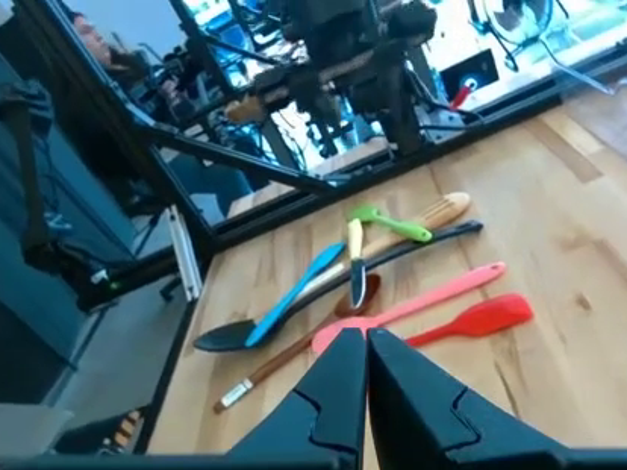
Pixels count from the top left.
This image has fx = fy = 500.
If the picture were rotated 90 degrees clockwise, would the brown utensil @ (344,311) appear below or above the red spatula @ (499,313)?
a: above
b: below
a
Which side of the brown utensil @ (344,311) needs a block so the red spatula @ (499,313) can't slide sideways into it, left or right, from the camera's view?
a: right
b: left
a
